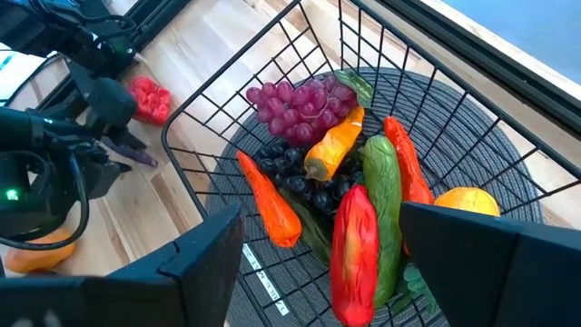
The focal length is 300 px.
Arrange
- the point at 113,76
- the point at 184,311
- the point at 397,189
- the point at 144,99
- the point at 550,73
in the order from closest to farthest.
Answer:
the point at 184,311
the point at 397,189
the point at 550,73
the point at 144,99
the point at 113,76

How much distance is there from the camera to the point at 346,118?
0.326m

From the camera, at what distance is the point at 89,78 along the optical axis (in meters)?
0.507

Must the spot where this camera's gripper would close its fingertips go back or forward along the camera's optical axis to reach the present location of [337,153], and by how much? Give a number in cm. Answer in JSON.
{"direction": "forward", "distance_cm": 17.6}

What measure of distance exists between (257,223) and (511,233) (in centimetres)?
32.5

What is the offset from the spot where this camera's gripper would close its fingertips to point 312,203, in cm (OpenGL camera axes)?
(0.9, -2.4, -20.7)

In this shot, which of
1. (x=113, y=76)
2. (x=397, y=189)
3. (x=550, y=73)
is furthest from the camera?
(x=113, y=76)

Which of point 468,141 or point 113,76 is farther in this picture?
point 113,76

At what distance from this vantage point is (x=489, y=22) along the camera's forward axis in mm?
335

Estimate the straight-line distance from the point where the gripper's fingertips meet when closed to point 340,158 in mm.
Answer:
185

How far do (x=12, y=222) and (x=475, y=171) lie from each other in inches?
17.63

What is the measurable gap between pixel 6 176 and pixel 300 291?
0.980 feet

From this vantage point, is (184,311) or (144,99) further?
(144,99)

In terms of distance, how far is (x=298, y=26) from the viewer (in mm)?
424

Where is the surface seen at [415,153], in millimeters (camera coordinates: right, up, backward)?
(130, 12, -314)

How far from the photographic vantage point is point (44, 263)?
0.422m

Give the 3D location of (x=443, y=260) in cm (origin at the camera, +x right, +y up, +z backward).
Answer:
(4.1, -2.6, -8.0)

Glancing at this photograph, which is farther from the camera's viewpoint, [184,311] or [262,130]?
[262,130]

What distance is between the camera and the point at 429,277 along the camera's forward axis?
88 mm

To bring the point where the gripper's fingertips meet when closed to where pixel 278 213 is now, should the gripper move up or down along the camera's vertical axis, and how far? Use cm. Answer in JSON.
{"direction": "down", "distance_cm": 3.1}

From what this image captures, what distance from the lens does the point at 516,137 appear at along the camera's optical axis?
301 mm

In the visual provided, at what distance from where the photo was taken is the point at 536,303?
0.054 meters

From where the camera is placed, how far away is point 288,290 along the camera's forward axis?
0.339 m

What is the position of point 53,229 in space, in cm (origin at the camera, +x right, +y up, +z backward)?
(-24.9, -6.7, -29.9)

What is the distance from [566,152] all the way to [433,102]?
0.132 metres

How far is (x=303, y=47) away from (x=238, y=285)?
32.8 cm

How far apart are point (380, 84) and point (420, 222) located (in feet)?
0.994
